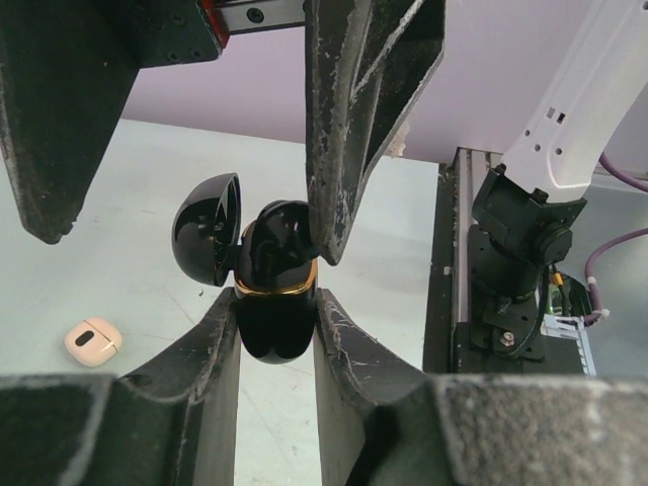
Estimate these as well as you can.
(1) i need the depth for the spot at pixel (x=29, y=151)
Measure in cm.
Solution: Depth: 11.7 cm.
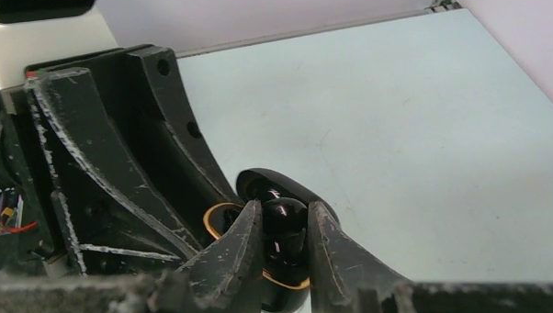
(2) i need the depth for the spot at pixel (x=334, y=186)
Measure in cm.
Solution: Depth: 55.1 cm.
